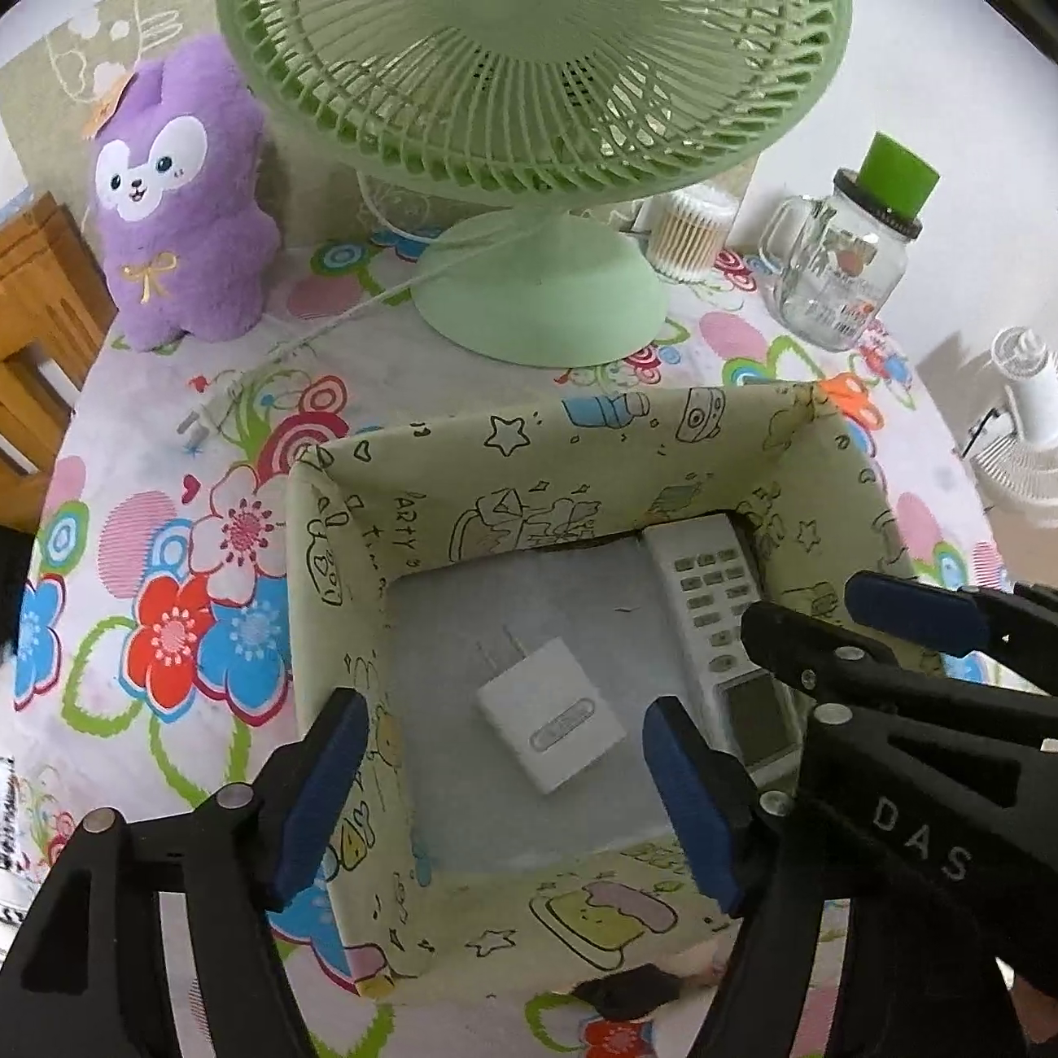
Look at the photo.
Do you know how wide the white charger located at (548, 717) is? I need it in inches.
Something like 1.5 in.
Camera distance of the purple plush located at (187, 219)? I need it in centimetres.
Looks like 19.5 cm.
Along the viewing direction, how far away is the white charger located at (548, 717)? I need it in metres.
About 0.169 m.
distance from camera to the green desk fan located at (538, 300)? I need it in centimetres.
About 27.1 cm from the camera.
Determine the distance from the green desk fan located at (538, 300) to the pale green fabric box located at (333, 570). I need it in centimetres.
It comes to 22.4 cm.
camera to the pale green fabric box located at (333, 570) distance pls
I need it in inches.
Depth: 5.2 in.
